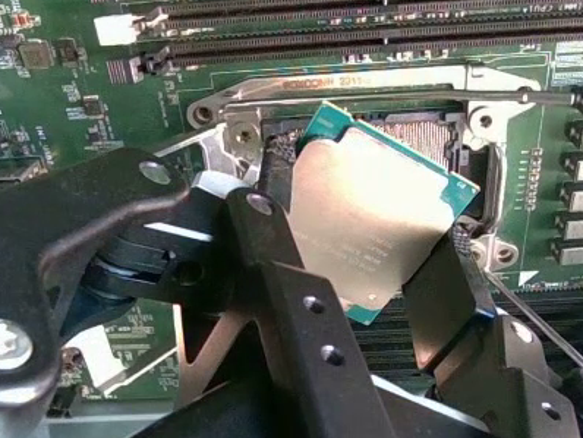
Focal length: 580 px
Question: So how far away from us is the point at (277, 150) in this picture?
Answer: approx. 140 millimetres

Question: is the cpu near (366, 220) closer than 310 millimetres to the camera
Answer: yes

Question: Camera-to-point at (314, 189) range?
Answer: approx. 142 millimetres

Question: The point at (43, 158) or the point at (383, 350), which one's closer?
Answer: the point at (43, 158)

